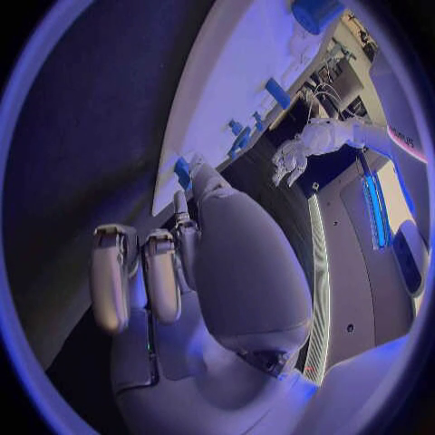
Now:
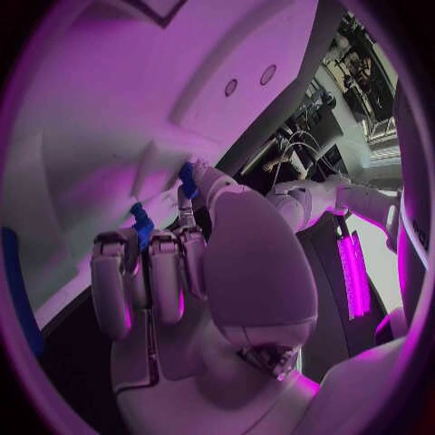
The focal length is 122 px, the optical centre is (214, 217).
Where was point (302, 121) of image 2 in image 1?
[324, 74]
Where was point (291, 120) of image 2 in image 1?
[314, 75]
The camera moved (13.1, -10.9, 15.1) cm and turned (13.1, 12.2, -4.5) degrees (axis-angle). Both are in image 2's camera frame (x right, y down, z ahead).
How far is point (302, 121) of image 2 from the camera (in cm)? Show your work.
Match in image 1: (324, 74)
Lens distortion: too large to triangulate
Estimated depth ~ 90.5 cm
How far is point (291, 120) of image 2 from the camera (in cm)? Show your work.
Match in image 1: (314, 75)
Lens distortion: too large to triangulate
Estimated depth ~ 49.4 cm
